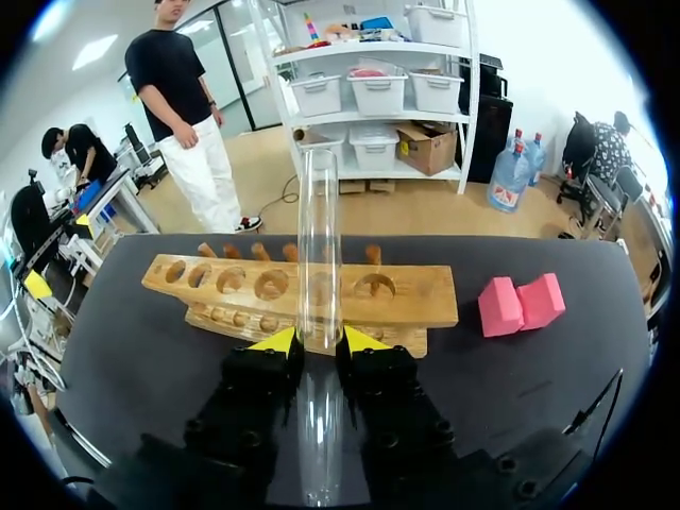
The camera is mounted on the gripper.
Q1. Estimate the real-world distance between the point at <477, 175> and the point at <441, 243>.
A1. 162.1 cm

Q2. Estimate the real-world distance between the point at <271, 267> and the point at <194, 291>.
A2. 6.0 cm

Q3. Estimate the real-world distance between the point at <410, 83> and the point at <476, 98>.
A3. 40.1 cm

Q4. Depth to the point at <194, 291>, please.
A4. 13.5 cm

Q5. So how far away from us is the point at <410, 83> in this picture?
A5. 98.9 cm

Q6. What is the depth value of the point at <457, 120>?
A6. 98.0 cm

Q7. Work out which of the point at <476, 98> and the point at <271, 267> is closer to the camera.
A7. the point at <271, 267>

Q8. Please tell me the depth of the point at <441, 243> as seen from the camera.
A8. 22.9 cm

